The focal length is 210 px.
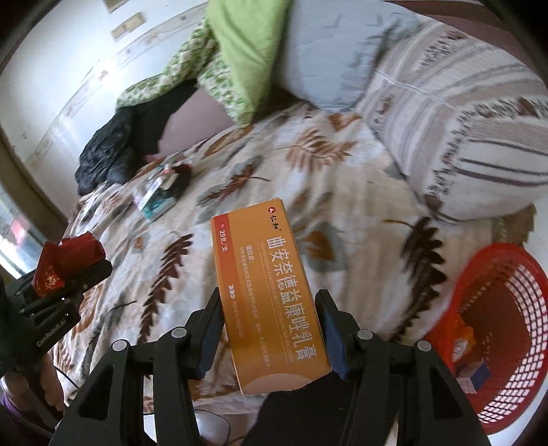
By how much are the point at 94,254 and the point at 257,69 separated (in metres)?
0.525

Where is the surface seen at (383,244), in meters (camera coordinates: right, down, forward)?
(0.123, 0.008, 0.204)

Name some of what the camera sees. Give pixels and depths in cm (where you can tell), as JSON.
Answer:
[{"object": "red basket", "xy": [494, 340]}, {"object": "ointment box", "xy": [271, 295], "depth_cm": 9.8}]

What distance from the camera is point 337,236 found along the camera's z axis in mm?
227

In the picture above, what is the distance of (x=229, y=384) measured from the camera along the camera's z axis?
19.3 centimetres

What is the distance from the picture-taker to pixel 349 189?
10.35 inches

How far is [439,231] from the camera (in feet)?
0.603

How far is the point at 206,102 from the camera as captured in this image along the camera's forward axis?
58.6cm

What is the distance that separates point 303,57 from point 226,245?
541 mm

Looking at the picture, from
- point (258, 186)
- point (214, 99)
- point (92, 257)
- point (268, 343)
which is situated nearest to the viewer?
point (268, 343)

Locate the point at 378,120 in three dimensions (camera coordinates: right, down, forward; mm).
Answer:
(210, -223, 320)

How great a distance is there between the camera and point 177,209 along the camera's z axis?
1.285 ft

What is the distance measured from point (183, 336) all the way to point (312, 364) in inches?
2.31

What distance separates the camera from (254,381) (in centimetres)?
8.1

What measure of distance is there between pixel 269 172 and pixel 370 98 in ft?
1.010

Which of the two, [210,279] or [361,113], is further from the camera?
[361,113]

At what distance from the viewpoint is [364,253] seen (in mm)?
207

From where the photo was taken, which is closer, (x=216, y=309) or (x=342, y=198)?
(x=216, y=309)
